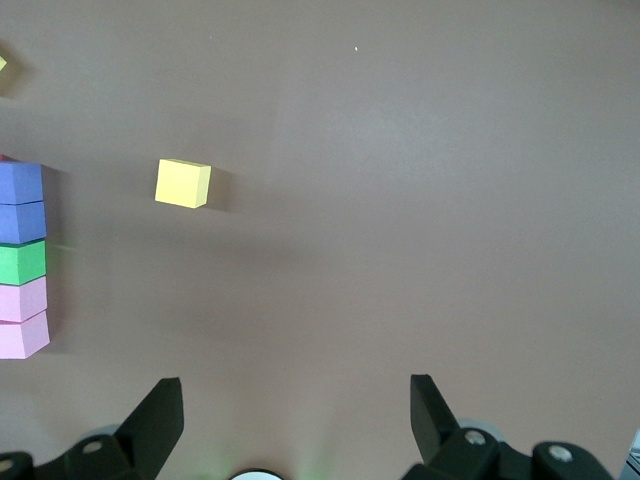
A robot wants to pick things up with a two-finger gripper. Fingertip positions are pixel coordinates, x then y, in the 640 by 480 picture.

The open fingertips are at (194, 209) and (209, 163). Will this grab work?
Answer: Yes

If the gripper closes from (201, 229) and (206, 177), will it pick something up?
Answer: No

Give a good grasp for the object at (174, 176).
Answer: [[183, 208], [189, 156]]

